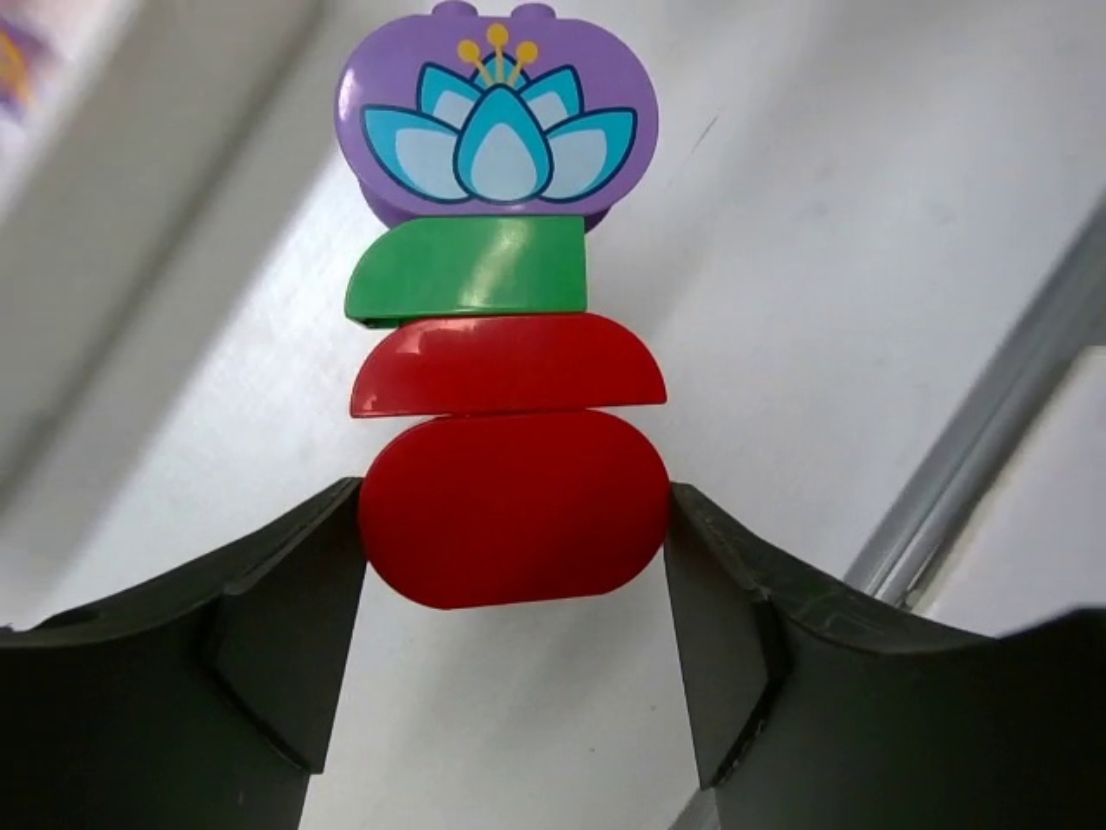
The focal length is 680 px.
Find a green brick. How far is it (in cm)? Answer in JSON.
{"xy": [474, 267], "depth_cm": 12.9}
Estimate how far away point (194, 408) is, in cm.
25.1
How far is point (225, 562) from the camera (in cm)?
9.7
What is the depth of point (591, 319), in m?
0.13
